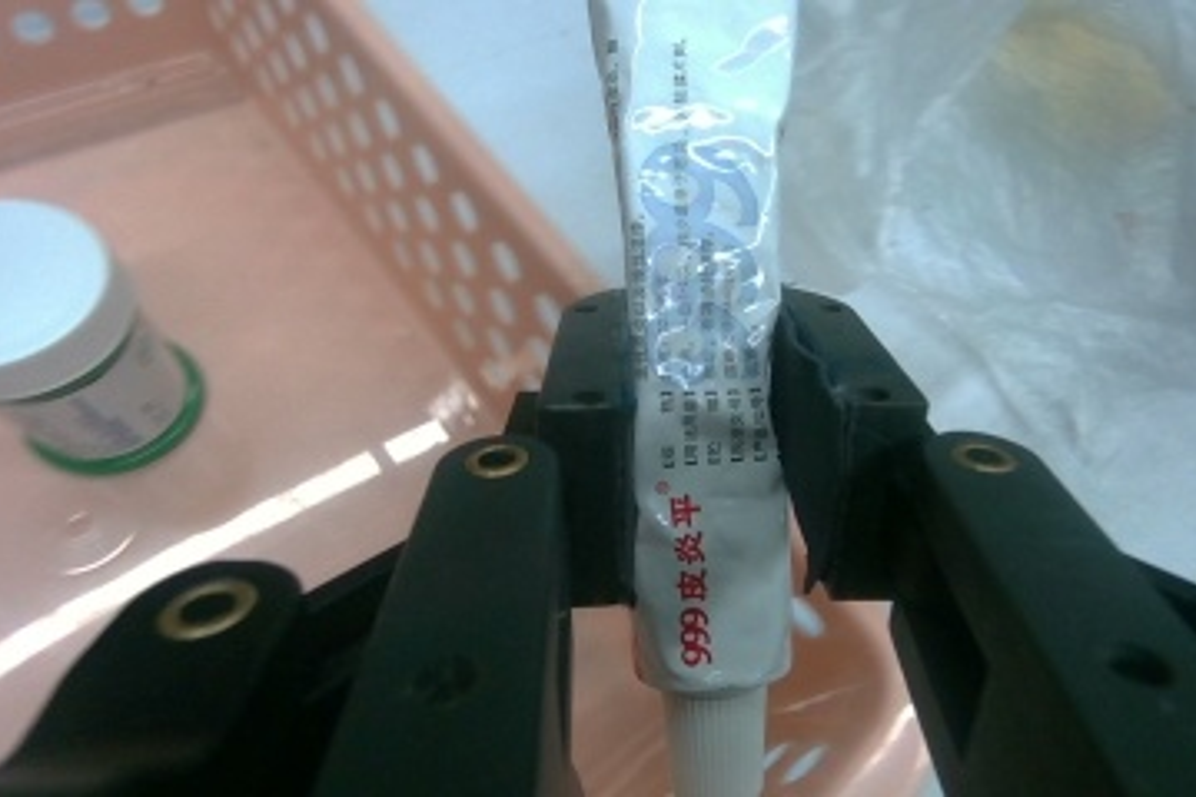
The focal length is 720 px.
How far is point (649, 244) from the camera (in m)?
0.087
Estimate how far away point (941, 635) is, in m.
0.074
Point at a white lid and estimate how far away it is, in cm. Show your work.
Position in the image: (44, 293)
Edge pixels: (48, 207), (48, 390)
Span in the image = 390 - 207 = 183 px
Physical span ≈ 3.8 cm
Distance = focal length × physical span / span in the image = 720 × 3.8 / 183 = 15.0 cm
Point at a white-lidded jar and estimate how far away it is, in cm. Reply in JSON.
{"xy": [71, 363], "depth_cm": 13.9}
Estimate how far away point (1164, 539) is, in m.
0.233
